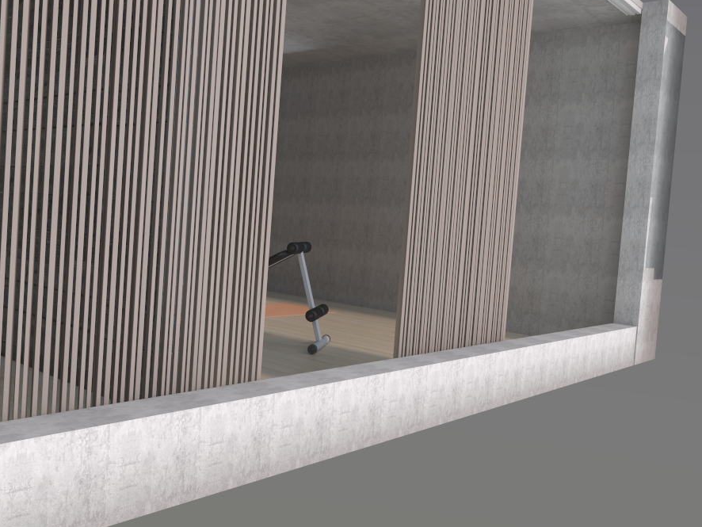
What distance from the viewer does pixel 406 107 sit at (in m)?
7.44

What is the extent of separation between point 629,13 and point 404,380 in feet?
13.1

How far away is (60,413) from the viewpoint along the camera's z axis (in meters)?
2.11

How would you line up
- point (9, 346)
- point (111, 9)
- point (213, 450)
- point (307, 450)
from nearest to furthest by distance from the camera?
1. point (9, 346)
2. point (111, 9)
3. point (213, 450)
4. point (307, 450)

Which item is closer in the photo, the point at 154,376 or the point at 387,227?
the point at 154,376

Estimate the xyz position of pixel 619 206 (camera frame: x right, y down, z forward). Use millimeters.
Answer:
(2284, -485, 6007)

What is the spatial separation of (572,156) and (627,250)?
1.08 meters

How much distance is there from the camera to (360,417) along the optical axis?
117 inches

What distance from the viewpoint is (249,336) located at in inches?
107

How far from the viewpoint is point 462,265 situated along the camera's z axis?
12.8 ft

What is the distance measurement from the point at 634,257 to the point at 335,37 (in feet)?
11.8

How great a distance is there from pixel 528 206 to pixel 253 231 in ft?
14.3

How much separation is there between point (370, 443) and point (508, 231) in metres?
1.78

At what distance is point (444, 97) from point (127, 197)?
1.91 m

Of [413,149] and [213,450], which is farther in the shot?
[413,149]

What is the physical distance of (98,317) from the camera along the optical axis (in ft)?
7.39

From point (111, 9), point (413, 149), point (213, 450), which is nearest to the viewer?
point (111, 9)

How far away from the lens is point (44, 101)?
12.1 feet

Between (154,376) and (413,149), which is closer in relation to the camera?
(154,376)

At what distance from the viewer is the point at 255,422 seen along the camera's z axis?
8.20 ft

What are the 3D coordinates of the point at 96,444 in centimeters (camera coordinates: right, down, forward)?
(-74, 52, 202)

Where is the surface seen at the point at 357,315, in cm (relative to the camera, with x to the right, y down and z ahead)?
(7, 52, 701)

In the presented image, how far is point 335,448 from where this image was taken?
112 inches
